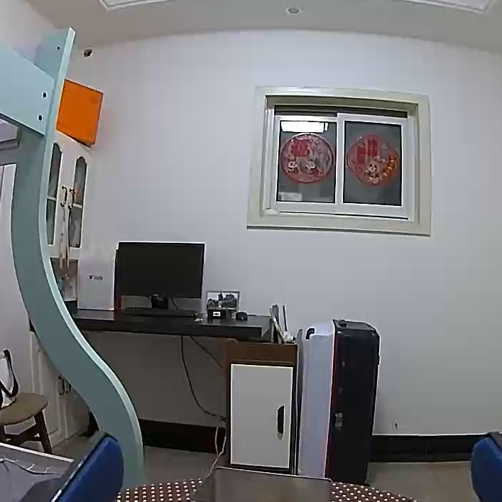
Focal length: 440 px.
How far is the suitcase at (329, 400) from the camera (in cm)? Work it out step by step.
True span: about 32.5 cm
Opposite edges: (300, 400), (374, 402)
Span in the image = sqrt((374 - 300)^2 + (402 - 400)^2) = 74 px
Depth = focal length * true span / span in the image = 440 * 32.5 / 74 = 193.2 cm
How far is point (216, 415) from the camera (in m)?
2.442
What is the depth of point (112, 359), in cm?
245.1
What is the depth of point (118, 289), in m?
2.307
